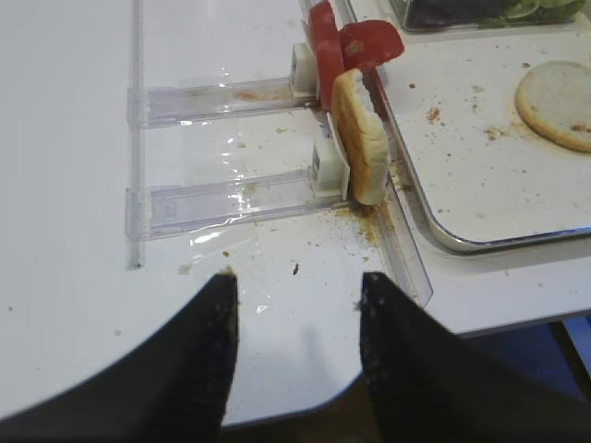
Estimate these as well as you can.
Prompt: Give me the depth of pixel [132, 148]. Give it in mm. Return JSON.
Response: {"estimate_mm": 351}

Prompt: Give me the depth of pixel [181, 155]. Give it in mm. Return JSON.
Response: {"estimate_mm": 348}

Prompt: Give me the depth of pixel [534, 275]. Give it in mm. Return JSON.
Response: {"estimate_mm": 301}

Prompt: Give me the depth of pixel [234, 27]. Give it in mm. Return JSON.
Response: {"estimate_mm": 435}

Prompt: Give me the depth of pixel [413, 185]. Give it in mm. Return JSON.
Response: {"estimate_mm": 324}

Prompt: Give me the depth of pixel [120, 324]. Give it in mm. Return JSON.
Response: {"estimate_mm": 277}

